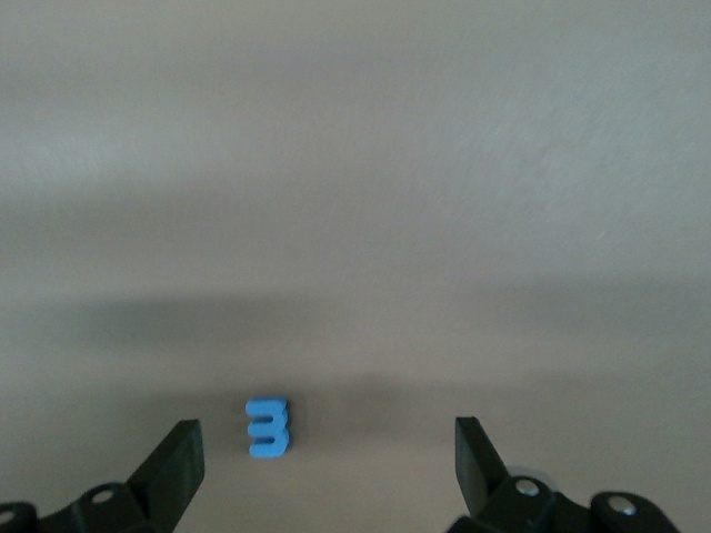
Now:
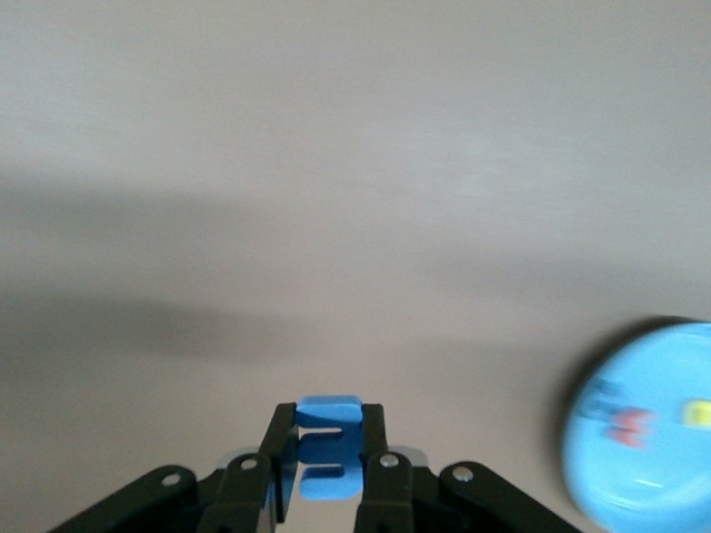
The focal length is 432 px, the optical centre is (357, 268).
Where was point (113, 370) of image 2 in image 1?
[388, 242]
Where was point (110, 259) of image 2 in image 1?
[371, 104]
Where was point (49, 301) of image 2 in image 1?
[310, 168]
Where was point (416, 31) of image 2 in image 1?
out of view
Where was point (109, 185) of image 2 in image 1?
[361, 17]
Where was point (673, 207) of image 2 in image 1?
out of view
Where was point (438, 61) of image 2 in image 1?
out of view
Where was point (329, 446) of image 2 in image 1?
moved
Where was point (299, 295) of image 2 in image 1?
[598, 106]
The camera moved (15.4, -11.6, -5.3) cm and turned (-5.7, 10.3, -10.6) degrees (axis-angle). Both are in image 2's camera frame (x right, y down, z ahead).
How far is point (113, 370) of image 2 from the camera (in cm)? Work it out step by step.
Same point in image 1: (388, 242)
Lens distortion: small
With the camera's turn undone = (388, 242) rotated by (5.7, -10.3, 10.6) degrees = (319, 198)
Parallax in x = 319 - 113 = 206 px
Pixels from centre = 319 - 357 = -38 px
Depth = (focal length · move right - pixels from centre · move ahead) / parallax = (432 · 15.4 - (-38) · (-5.3)) / 206 = (6652.8 - 201.4) / 206 = 6451.4 / 206 = 31.3 cm
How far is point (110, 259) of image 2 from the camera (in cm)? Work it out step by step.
Same point in image 1: (371, 104)
Lens distortion: small
With the camera's turn undone = (371, 104) rotated by (5.7, -10.3, 10.6) degrees = (328, 50)
Parallax in x = 328 - 110 = 218 px
Pixels from centre = 328 - 357 = -29 px
Depth = (focal length · move right - pixels from centre · move ahead) / parallax = (432 · 15.4 - (-29) · (-5.3)) / 218 = (6652.8 - 153.7) / 218 = 6499.1 / 218 = 29.8 cm
